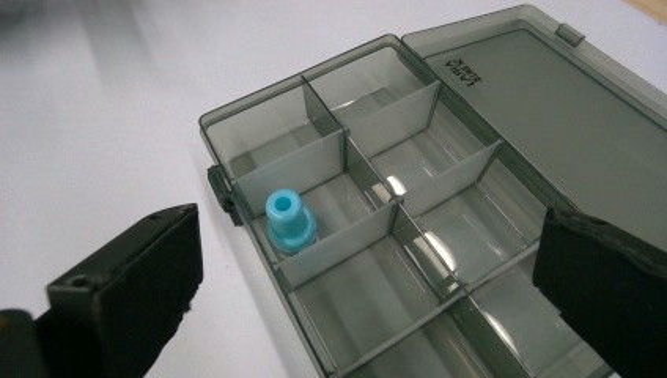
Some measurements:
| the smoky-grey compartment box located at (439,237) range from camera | 7.5 inches |
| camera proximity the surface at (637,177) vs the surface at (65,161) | the surface at (637,177) |
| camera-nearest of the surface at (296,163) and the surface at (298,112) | the surface at (296,163) |
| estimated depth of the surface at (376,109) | 9.4 inches |
